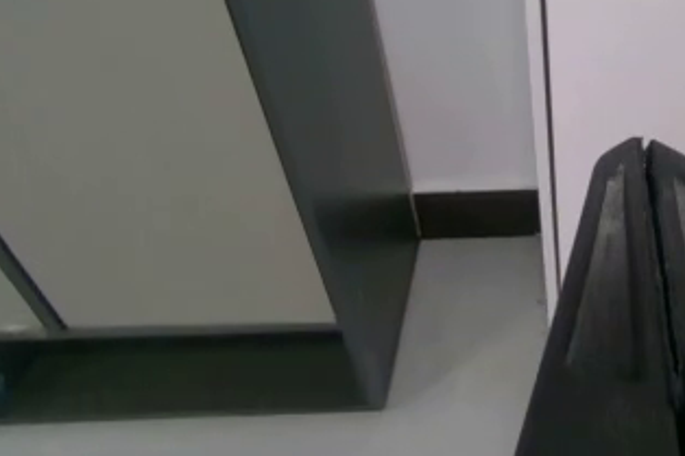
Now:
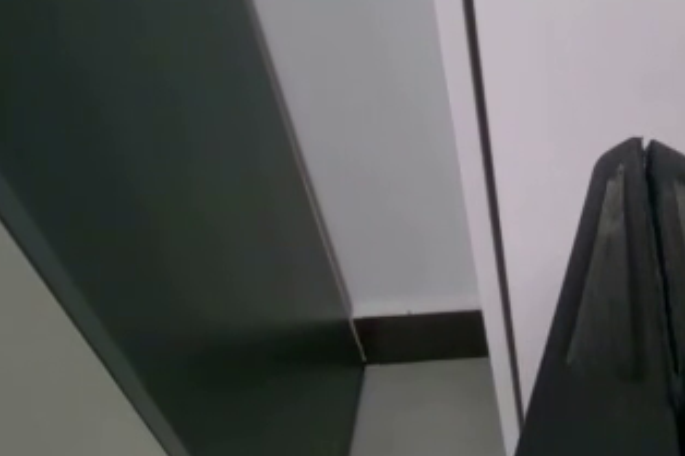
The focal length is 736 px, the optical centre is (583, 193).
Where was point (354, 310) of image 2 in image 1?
[413, 186]
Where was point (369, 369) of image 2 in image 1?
[424, 244]
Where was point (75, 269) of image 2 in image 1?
[267, 53]
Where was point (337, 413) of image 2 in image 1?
[401, 263]
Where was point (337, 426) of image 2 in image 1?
[400, 274]
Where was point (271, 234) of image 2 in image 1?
[365, 94]
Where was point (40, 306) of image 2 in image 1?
[243, 77]
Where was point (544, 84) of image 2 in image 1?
out of view
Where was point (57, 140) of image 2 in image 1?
out of view
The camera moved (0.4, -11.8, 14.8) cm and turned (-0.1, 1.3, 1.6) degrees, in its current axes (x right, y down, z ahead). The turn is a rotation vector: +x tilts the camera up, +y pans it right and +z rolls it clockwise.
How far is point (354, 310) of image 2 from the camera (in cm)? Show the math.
In image 1: (413, 186)
Lens distortion: small
With the camera's turn undone = (413, 186) rotated by (0.1, -1.3, -1.6) degrees = (395, 190)
Parallax in y = 190 - 310 = -120 px
Pixels from centre = 190 - 193 = -3 px
Depth = (focal length * move down - pixels from centre * move ahead) / parallax = (736 * (-11.8) - (-3) * 14.8) / (-120) = (-8684.8 - (-44.4)) / (-120) = -8640.4 / (-120) = 72.0 cm
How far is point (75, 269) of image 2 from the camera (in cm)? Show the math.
In image 1: (267, 53)
Lens distortion: small
With the camera's turn undone = (267, 53) rotated by (0.1, -1.3, -1.6) degrees = (243, 59)
Parallax in y = 59 - 269 = -210 px
Pixels from centre = 59 - 193 = -134 px
Depth = (focal length * move down - pixels from centre * move ahead) / parallax = (736 * (-11.8) - (-134) * 14.8) / (-210) = (-8684.8 - (-1983.2)) / (-210) = -6701.6 / (-210) = 31.9 cm
